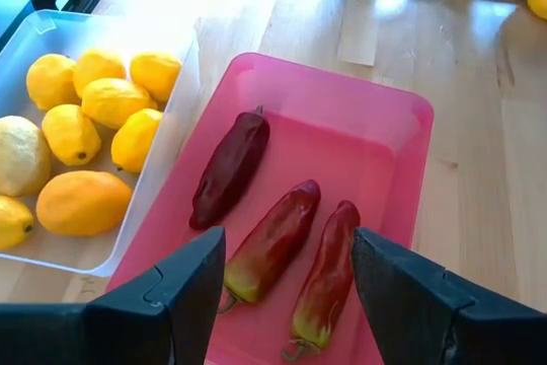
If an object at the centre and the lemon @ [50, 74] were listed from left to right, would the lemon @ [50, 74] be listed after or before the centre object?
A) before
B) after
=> A
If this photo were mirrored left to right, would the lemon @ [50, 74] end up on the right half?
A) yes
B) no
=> A
